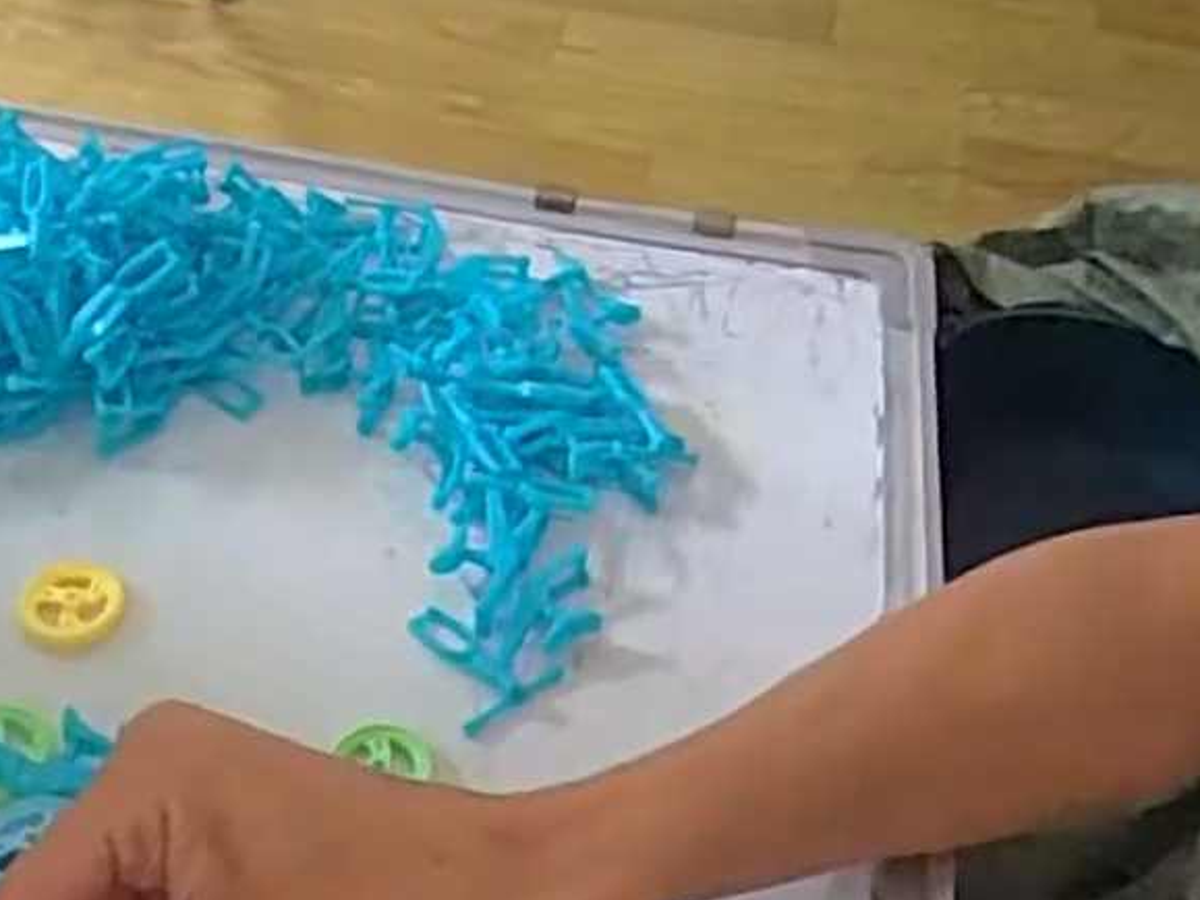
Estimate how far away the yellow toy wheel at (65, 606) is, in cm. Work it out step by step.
Edge pixels: (16, 606), (128, 606)
True size ≈ 3.2 cm
Apparent size = 128 - 16 = 112 px
Focal length ≈ 1500 px
Distance from the camera = focal length * true size / apparent size = 1500 * 3.2 / 112 = 42.9 cm
